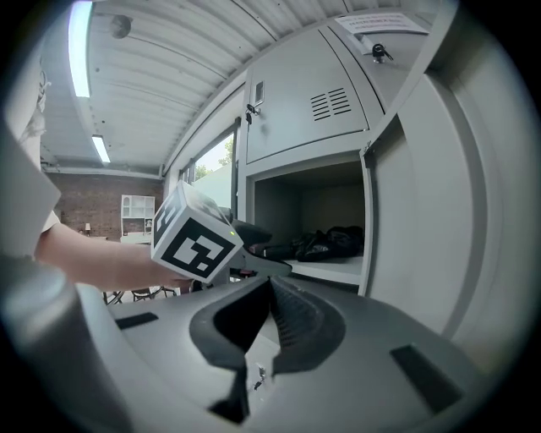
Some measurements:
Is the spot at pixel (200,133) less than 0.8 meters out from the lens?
Nope

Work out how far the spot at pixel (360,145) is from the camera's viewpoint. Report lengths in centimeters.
Roughly 15.1 centimeters.

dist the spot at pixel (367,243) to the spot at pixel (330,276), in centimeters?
I get 11.4 centimeters.

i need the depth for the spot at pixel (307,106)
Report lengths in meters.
The spot at pixel (307,106) sits about 0.198 meters away.

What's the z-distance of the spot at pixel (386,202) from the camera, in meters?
About 0.123 meters from the camera.

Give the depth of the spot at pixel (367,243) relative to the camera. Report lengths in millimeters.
Close to 149 millimeters.

